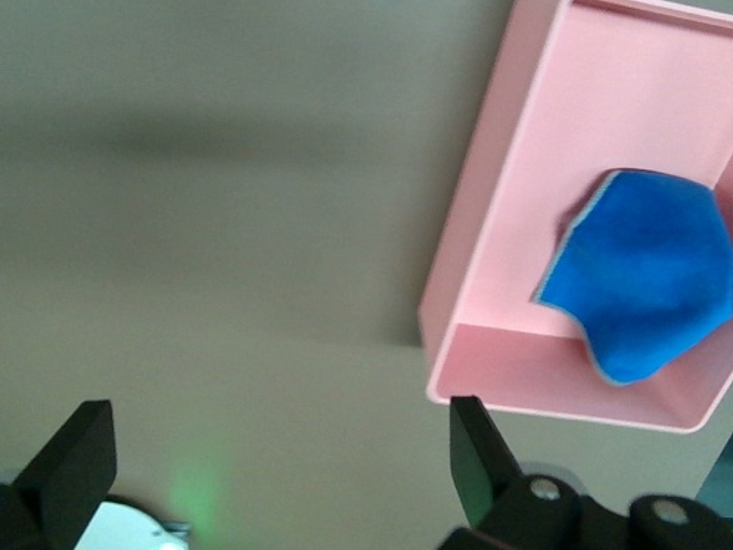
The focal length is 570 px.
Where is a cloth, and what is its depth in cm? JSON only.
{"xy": [651, 270], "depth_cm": 45.9}
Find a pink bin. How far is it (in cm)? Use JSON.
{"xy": [496, 286], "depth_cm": 53.1}
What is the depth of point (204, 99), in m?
0.451
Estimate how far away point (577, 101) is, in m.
0.459
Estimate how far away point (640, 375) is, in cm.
48.0
